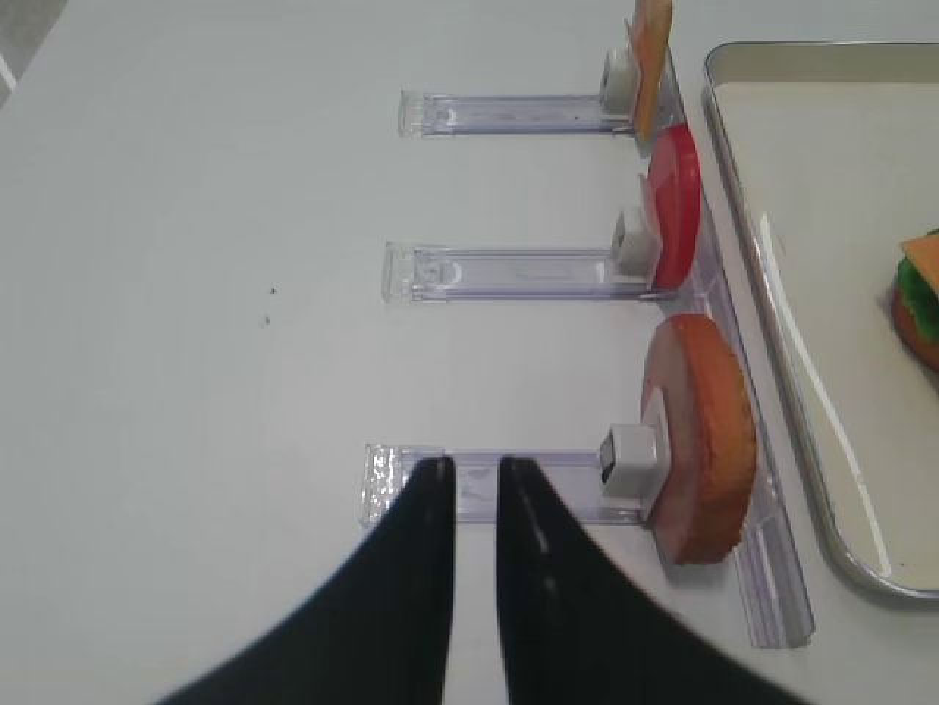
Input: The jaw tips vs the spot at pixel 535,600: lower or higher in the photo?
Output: The jaw tips are higher in the photo.
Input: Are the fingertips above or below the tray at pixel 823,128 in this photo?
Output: The fingertips appear below the tray at pixel 823,128 in the photo.
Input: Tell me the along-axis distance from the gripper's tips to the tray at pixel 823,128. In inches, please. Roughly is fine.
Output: Roughly 15 in ahead of the tips.
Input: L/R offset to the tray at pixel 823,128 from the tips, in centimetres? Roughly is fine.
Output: I'd say 23 cm to the right.
